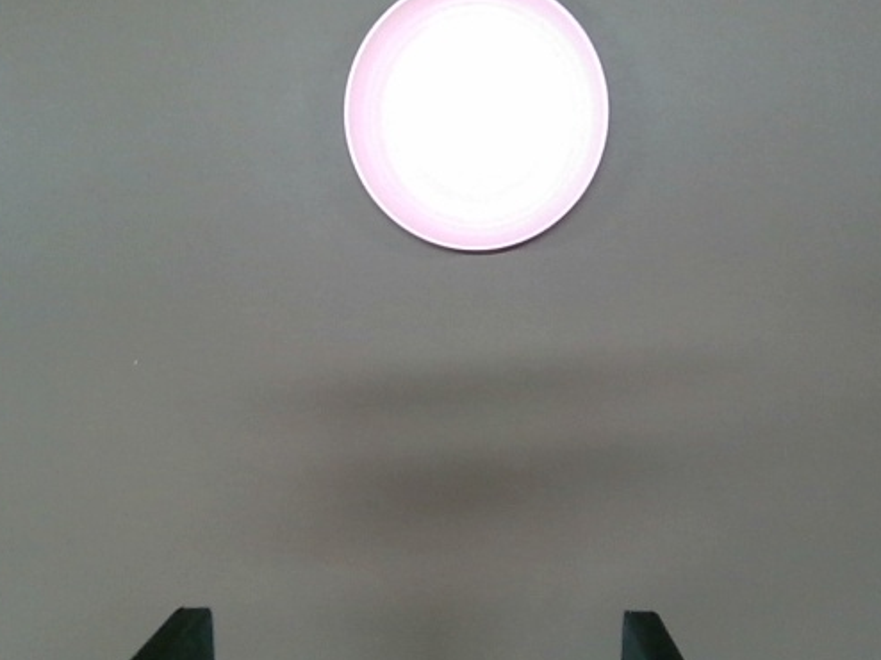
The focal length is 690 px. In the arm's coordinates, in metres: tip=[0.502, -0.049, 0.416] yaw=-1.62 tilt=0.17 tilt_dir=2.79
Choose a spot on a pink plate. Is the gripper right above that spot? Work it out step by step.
Pink plate: at (477, 106)
Going straight down, the gripper lands at: (476, 314)
Gap right in the image ≈ 0.004 m
Gap up in the image ≈ 0.162 m
Image right, in the arm's axes = (cos(yaw), sin(yaw)) = (cos(-1.62), sin(-1.62)) = (-0.049, -0.999)
Image up, in the arm's axes = (-sin(yaw), cos(yaw)) = (0.999, -0.049)
Move = gap right · image right + gap up · image up = 0.004 · (-0.049, -0.999) + 0.162 · (0.999, -0.049) = (0.162, -0.012) m
New position = tip + move = (0.502, -0.049) + (0.162, -0.012) = (0.664, -0.061) m
Length of the move = √(0.162² + (-0.012)²) = 0.162 m
Lined up (within 0.02 m)? 0.162 ≥ 0.02, so no
